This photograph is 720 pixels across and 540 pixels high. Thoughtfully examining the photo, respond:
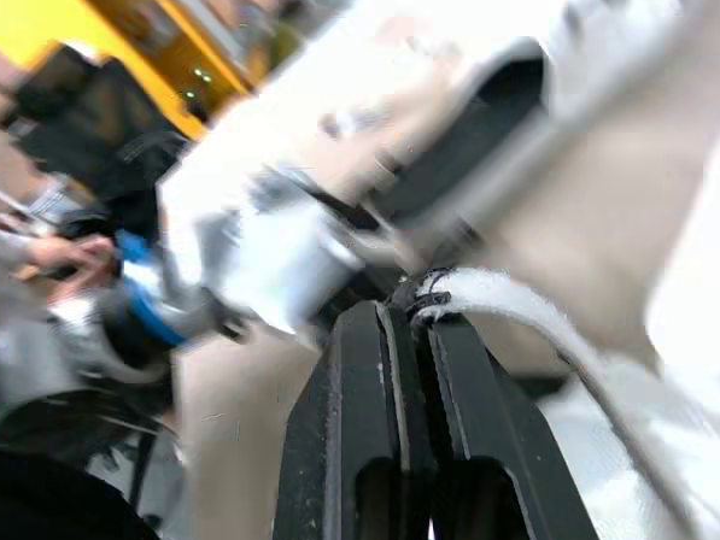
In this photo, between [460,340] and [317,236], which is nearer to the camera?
[460,340]

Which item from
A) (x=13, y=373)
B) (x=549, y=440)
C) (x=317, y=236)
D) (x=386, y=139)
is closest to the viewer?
(x=549, y=440)

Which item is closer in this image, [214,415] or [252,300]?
[252,300]

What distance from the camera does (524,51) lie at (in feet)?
0.854

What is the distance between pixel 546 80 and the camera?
0.265 metres

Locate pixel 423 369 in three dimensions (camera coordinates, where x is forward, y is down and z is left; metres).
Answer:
(0.070, 0.015, -0.009)

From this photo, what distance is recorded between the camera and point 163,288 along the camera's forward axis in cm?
24.9

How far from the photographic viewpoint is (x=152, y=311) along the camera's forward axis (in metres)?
0.256

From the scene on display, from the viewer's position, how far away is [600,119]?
277 mm

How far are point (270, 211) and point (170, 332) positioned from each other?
0.103 meters

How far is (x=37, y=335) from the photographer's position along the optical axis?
0.903 feet

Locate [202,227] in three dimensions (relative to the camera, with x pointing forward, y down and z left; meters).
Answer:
(0.226, -0.021, 0.077)

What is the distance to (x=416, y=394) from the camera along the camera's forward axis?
0.215ft

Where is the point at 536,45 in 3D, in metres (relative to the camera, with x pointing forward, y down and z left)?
(0.252, -0.121, -0.095)

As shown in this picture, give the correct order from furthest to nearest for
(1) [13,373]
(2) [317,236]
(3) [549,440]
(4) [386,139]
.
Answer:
(4) [386,139] > (1) [13,373] > (2) [317,236] > (3) [549,440]

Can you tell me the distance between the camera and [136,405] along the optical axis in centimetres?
30.3

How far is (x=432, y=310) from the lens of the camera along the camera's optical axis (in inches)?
3.07

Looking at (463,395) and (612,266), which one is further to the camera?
(612,266)

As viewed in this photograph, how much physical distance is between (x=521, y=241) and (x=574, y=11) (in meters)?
0.124

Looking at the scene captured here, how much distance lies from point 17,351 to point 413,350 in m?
0.286

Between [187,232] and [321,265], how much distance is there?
100 millimetres

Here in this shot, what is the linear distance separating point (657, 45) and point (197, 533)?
1.342 feet
